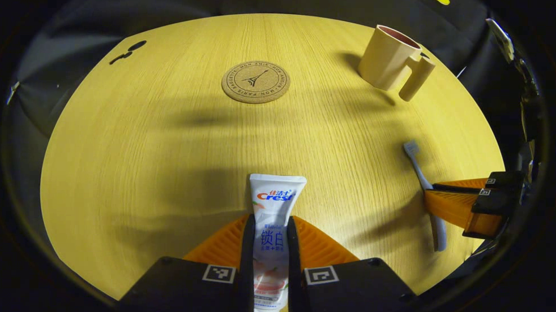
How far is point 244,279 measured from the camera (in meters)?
0.07

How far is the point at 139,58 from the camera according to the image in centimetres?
23.3

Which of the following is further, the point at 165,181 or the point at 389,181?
the point at 389,181

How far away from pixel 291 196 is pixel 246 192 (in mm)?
45

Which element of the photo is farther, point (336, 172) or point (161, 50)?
point (161, 50)

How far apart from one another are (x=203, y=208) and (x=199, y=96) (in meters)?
0.15

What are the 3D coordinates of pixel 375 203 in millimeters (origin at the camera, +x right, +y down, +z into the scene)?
(96, 55, 156)

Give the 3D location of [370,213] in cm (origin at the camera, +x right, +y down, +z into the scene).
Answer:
(8.8, 6.5, 15.1)

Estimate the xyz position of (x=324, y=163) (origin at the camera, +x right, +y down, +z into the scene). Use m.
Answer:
(0.046, 0.008, 0.172)

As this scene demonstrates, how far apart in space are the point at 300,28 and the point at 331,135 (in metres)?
0.35

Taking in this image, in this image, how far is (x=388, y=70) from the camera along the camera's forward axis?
0.20m

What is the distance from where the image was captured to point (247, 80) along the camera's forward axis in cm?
21.6

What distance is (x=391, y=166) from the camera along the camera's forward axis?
0.571 feet

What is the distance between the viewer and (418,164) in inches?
7.03

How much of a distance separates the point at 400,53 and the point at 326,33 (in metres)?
0.25

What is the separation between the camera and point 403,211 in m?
0.15

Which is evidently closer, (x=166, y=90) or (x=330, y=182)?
(x=330, y=182)

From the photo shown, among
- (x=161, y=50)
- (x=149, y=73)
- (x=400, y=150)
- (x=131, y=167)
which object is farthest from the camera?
(x=161, y=50)

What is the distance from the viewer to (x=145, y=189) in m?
0.14

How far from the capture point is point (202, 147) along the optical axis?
0.543 ft

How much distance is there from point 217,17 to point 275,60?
12.67 inches

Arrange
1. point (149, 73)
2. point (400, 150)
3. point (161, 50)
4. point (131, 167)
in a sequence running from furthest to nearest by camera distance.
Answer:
point (161, 50) > point (149, 73) > point (400, 150) > point (131, 167)

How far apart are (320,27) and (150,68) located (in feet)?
1.34
